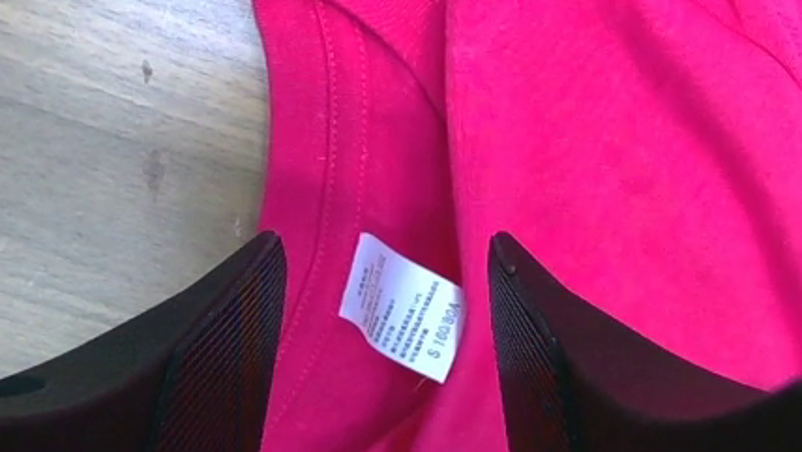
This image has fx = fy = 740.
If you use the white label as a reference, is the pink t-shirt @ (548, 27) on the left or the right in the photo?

right

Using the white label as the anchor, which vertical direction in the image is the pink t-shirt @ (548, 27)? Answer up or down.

up

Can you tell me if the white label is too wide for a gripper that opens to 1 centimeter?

yes

